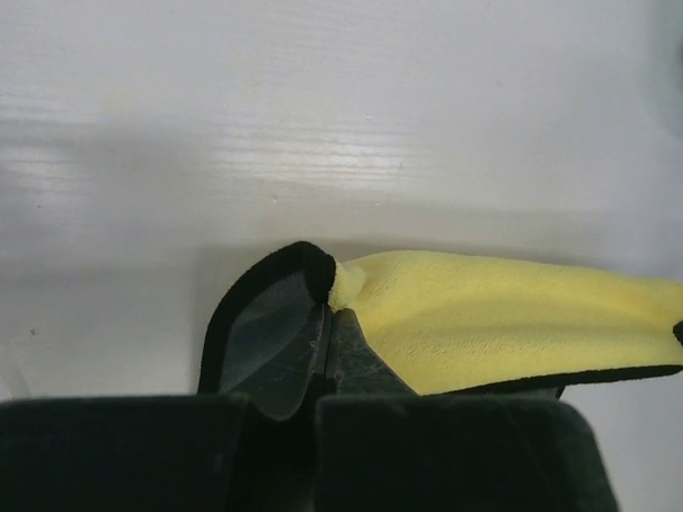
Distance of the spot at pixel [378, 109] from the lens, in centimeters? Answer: 23.7 cm
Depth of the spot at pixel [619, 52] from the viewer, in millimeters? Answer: 312 mm
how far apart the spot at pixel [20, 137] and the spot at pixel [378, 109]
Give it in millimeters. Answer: 161 mm
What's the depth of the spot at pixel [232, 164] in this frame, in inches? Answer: 8.3 in
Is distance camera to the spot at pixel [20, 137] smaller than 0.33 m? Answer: Yes
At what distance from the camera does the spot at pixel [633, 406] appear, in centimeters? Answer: 41.4 cm
